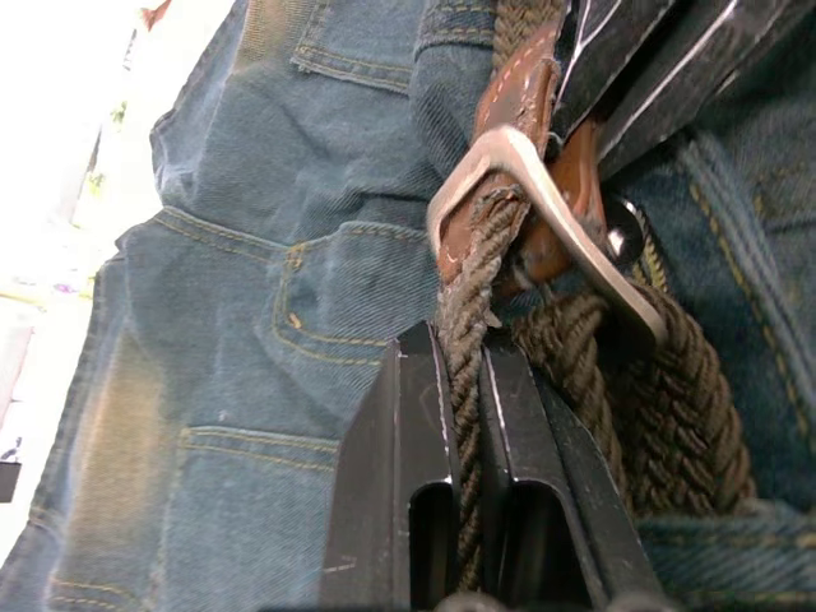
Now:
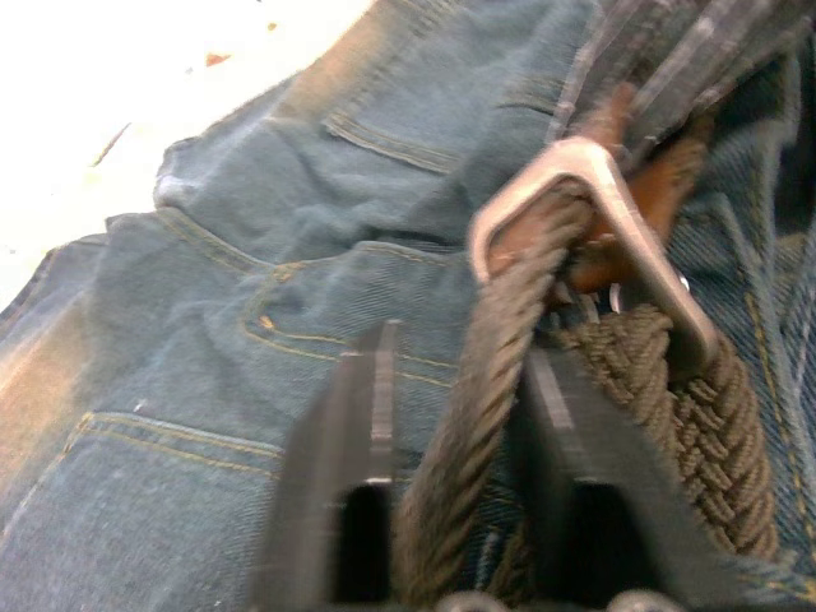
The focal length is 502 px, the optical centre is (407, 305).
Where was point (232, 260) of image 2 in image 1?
[252, 249]
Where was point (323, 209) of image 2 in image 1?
[317, 175]
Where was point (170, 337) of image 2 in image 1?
[224, 342]
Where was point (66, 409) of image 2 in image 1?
[162, 429]
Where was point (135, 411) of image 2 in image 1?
[220, 422]
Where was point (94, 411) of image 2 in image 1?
[188, 426]
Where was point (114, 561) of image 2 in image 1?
[252, 562]
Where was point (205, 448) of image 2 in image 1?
[289, 451]
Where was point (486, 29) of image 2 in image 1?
out of view
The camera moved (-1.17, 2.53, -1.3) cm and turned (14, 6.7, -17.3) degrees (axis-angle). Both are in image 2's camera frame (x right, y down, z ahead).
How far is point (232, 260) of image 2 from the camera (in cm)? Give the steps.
Match in image 1: (252, 249)
Lens distortion: small
Corrected for the turn = (252, 249) rotated by (-14, -6.7, 17.3) degrees = (194, 316)
Disparity in y = 316 - 260 = 56 px
Pixels from centre = 316 - 305 = 11 px
Depth = (focal length * move down - pixels from centre * move ahead) / disparity = (502 * 2.53 - 11 * (-1.3)) / 56 = (1270.06 - (-14.3)) / 56 = 1284.36 / 56 = 22.9 cm
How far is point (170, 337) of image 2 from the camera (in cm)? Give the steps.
Match in image 1: (224, 342)
Lens distortion: small
Corrected for the turn = (224, 342) rotated by (-14, -6.7, 17.3) degrees = (124, 402)
Disparity in y = 402 - 337 = 65 px
Pixels from centre = 402 - 305 = 97 px
Depth = (focal length * move down - pixels from centre * move ahead) / disparity = (502 * 2.53 - 97 * (-1.3)) / 65 = (1270.06 - (-126.1)) / 65 = 1396.16 / 65 = 21.5 cm
